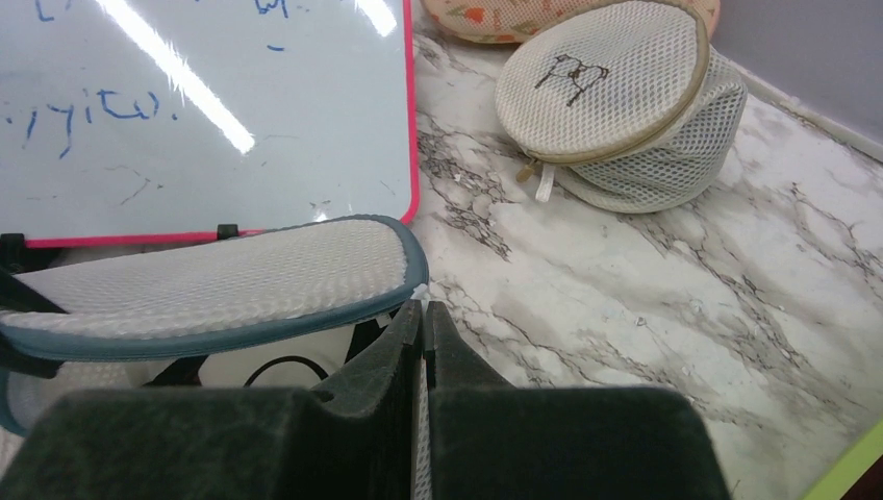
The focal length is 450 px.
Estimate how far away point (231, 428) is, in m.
0.032
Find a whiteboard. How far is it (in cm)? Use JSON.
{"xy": [203, 114], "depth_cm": 32.5}
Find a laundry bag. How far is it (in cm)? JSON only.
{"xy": [621, 93], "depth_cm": 31.3}
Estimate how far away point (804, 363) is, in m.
0.296
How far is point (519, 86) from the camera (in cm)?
36.7
